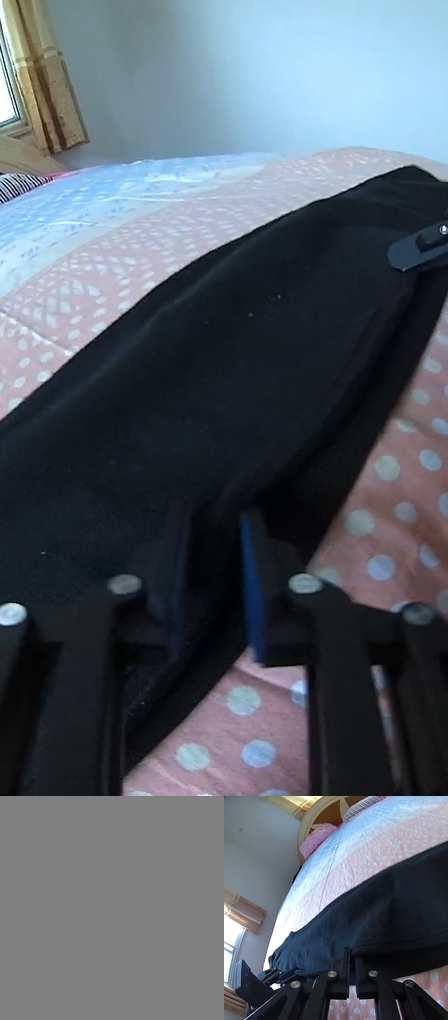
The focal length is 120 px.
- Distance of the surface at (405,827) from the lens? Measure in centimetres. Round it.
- 21 cm
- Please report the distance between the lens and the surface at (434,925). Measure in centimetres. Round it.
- 8 cm
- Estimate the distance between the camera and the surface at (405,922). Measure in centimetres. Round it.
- 10 cm
